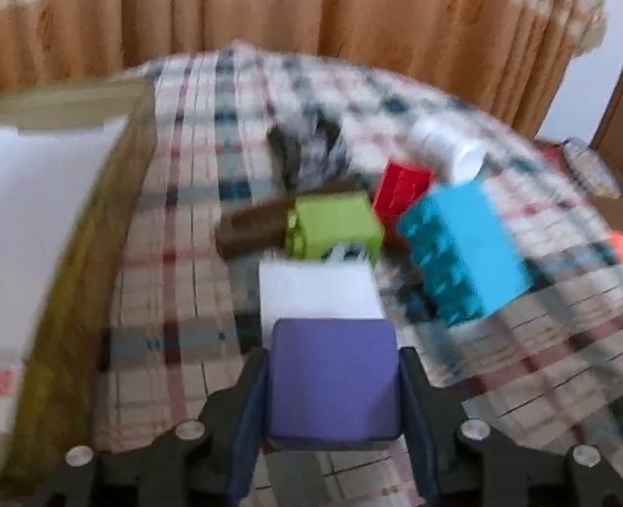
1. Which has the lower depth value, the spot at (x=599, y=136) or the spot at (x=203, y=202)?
spot at (x=203, y=202)
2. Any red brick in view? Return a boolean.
true
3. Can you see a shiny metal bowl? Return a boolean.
false
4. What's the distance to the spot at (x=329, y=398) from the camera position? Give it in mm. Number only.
101
